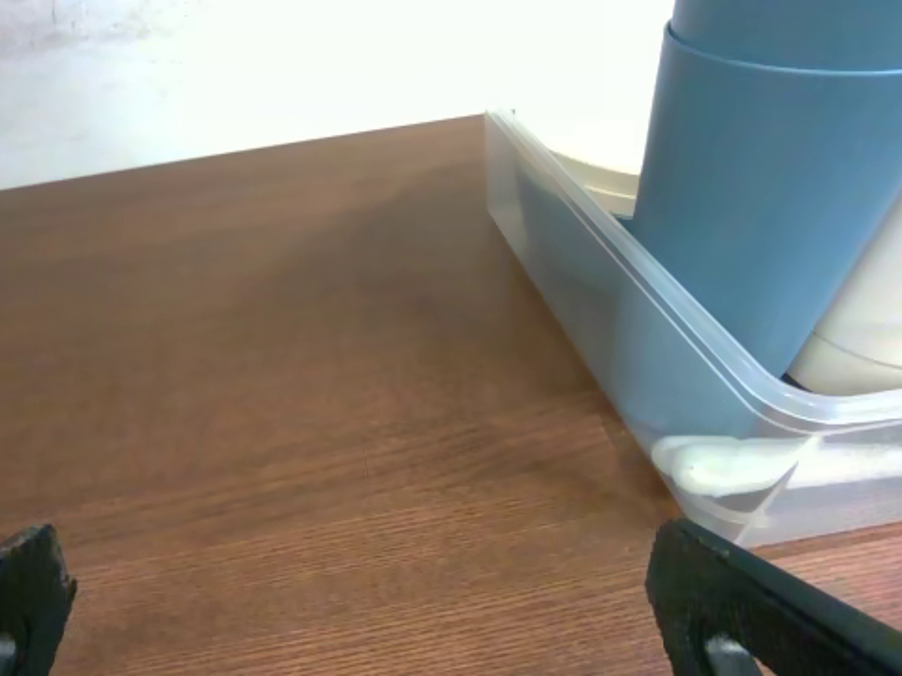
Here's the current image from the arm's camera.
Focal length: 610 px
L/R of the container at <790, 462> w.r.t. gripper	Right
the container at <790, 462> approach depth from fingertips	3.5 inches
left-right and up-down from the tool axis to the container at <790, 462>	Right by 5.4 inches, down by 2.0 inches
